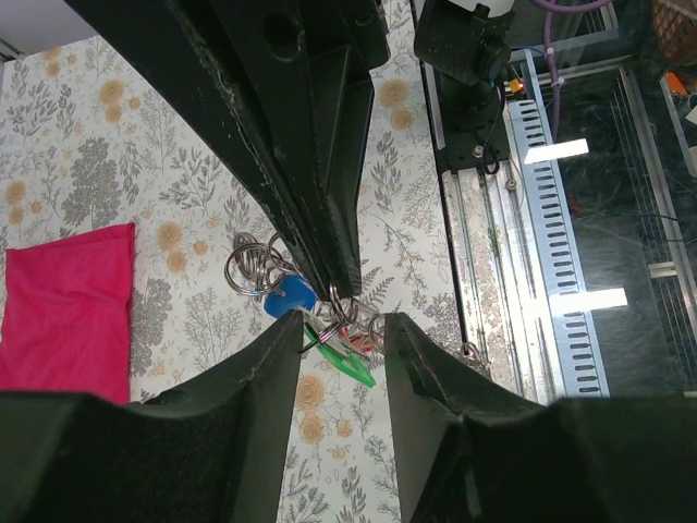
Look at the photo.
(1) camera distance: the spot at x=607, y=213 less than the spot at x=376, y=52? (yes/no)
Solution: No
(2) Say the depth of the spot at x=380, y=423. Answer in m. Just the number.
Solution: 0.463
(3) Give me the direct distance from the spot at x=380, y=423 to the spot at x=607, y=213. Answer in m. Just the number.
Solution: 0.337
(4) Need depth of the spot at x=406, y=230 from the camera. Answer in m. Just the number.
Solution: 0.504
(5) Which of the spot at x=216, y=318 and the spot at x=599, y=269 is at the front, depth-wise?
Solution: spot at x=599, y=269
(6) I want to know how far the spot at x=306, y=244 is from the camera. Answer in m. Just the number.
Solution: 0.127
